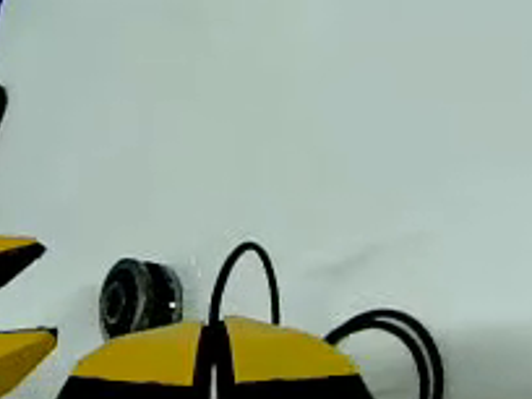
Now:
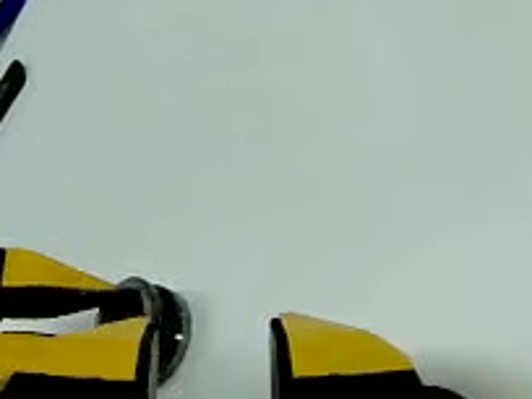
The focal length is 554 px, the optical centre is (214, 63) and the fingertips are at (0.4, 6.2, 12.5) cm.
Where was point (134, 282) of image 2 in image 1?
[125, 263]
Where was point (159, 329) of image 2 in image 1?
[156, 304]
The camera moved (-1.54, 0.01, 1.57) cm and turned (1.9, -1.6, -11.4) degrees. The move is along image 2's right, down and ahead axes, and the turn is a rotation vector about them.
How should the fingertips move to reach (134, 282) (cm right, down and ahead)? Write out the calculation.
Match in image 1: (125, 263)
Lens distortion: too large to triangulate
Estimated depth: about 20.1 cm
Right of the camera: about -3.1 cm
Down from the camera: about 8.5 cm
Offset = (right, down, depth) - fingertips = (-3.1, 8.5, 20.1) - (0.4, 6.2, 12.5) = (-3.5, 2.3, 7.6) cm
Would the fingertips close on that exact spot? no
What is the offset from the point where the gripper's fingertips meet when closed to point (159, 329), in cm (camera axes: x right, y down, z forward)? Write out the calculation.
Match in image 1: (156, 304)
Lens distortion: too large to triangulate
Estimated depth: about 18.6 cm
Right of the camera: about -2.0 cm
Down from the camera: about 9.8 cm
Offset = (right, down, depth) - fingertips = (-2.0, 9.8, 18.6) - (0.4, 6.2, 12.5) = (-2.4, 3.6, 6.1) cm
Would the fingertips close on that exact spot? no
